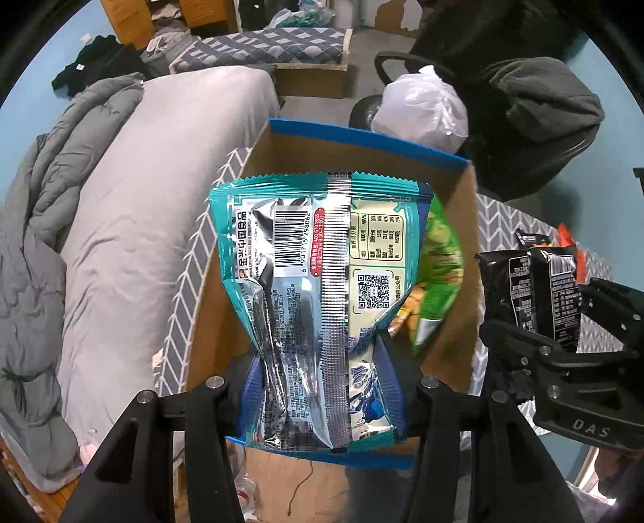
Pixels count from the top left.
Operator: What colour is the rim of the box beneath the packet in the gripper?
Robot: The rim of the box is blue.
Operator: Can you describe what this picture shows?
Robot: A black gripper holds a shiny teal and silver packet over a cardboard box in a bedroom, with a bed on the left and a chair with dark clothing on it behind.
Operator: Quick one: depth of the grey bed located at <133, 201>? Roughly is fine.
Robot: roughly 0.60 metres
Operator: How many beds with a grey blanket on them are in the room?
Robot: Just one.
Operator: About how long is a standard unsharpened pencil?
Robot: A standard new pencil is about 19 centimetres long.
